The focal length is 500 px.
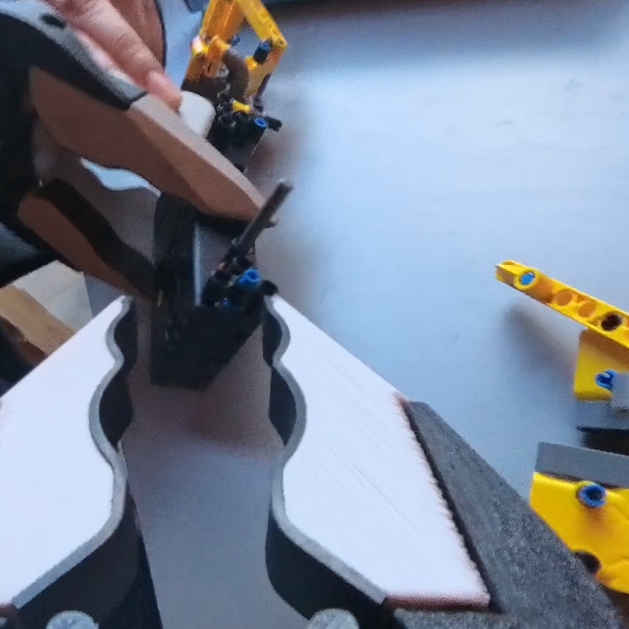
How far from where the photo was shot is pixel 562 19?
28.8 cm

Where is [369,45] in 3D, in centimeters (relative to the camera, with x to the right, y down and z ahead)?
(2.5, -16.1, 33.7)

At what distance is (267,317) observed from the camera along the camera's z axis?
0.13m

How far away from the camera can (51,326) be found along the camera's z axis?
3.514 ft

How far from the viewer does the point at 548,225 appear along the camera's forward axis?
0.22 m

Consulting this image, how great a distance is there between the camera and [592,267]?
201 mm

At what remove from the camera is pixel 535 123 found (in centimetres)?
25.2

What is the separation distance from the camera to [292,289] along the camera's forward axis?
0.776 ft

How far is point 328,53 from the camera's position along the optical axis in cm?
34.8

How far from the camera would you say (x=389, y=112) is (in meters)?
0.29
